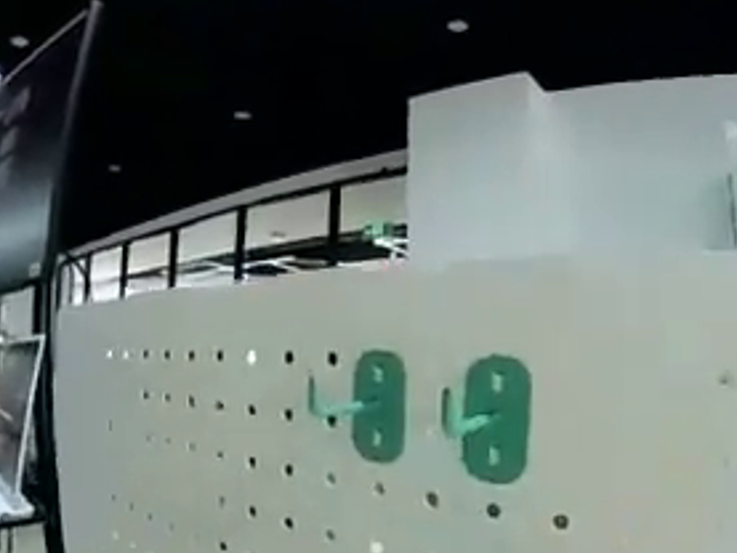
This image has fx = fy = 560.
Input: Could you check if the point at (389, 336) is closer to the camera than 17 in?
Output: Yes.
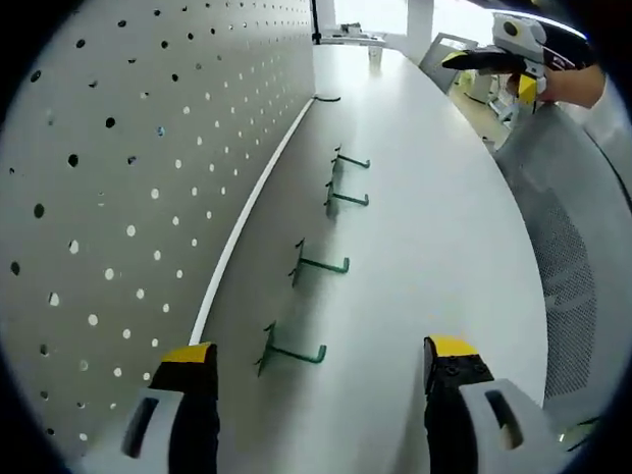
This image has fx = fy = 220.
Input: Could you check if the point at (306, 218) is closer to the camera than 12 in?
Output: Yes.
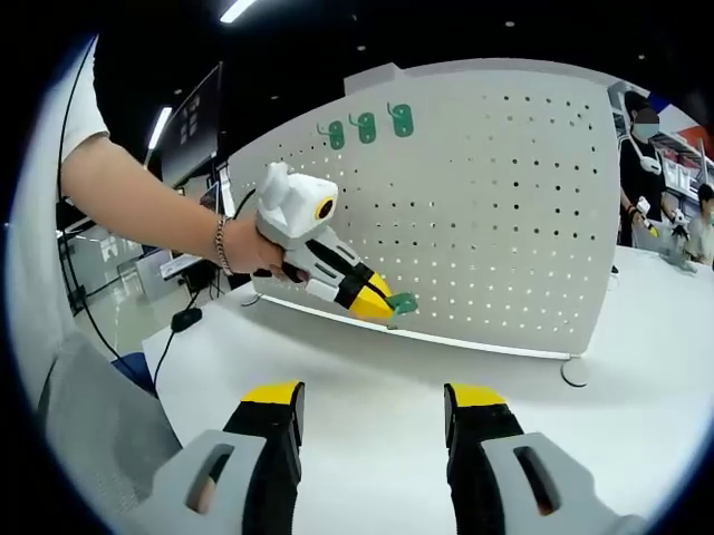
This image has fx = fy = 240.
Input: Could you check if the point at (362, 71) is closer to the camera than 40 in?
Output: No.
